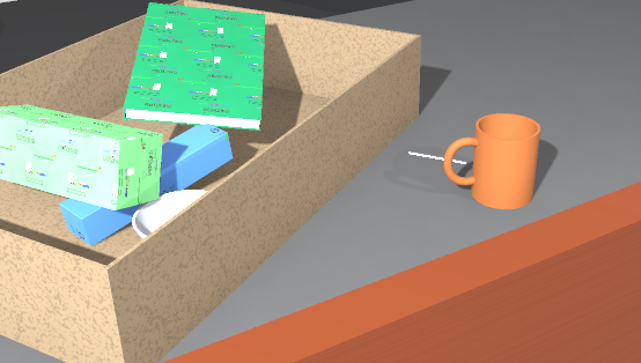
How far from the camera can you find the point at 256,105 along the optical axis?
0.961m

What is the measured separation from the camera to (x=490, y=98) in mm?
1163

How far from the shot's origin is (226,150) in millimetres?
937

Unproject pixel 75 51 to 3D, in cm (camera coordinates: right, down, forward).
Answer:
(-32.4, -17.3, 106.0)

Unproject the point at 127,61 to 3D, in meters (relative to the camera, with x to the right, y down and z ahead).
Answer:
(-0.278, -0.173, 1.151)

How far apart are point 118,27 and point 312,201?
0.434m

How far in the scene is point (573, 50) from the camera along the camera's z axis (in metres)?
1.333

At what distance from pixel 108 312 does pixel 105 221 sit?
233mm

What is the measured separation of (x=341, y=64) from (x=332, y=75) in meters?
0.026

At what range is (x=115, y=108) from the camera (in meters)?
1.150

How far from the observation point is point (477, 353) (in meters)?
0.273

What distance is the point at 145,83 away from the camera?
0.963 meters

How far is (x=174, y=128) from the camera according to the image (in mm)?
1094

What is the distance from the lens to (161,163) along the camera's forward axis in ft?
2.918

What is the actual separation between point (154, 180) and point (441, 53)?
0.652 meters

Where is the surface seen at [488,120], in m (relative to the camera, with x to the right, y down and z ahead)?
(0.194, -0.070, 0.907)
